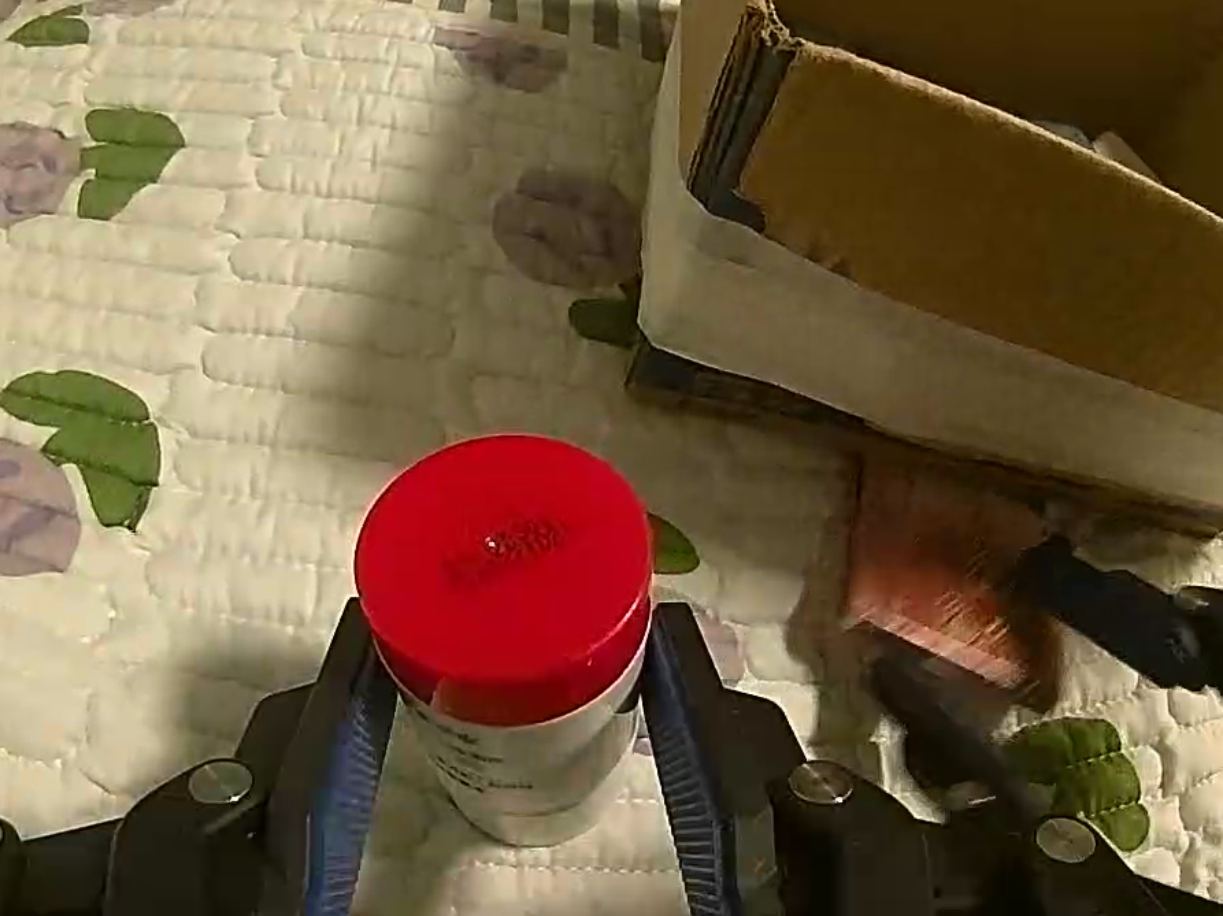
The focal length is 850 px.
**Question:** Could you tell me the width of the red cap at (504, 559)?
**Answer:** 0.034 m

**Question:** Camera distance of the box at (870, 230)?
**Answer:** 0.138 m

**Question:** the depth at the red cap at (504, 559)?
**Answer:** 0.096 m

